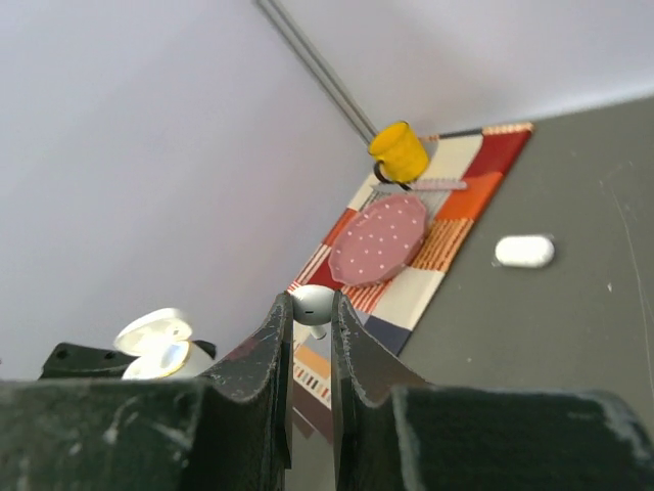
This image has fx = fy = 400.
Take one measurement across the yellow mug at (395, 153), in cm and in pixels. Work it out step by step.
Actual span ≈ 11.2 cm
Edges: (382, 131), (411, 180)
Apparent span = √((411 - 382)² + (180 - 131)²) = 57 px
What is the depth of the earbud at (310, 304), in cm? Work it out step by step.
Actual span ≈ 1.6 cm
Edges: (308, 326), (313, 284)
Apparent span = √((313 - 308)² + (326 - 284)²) = 42 px
Distance = focal length · actual span / apparent span = 400 · 1.6 / 42 = 15.2 cm
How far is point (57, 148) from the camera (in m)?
0.591
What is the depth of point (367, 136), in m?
0.928
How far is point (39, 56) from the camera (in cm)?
57.1
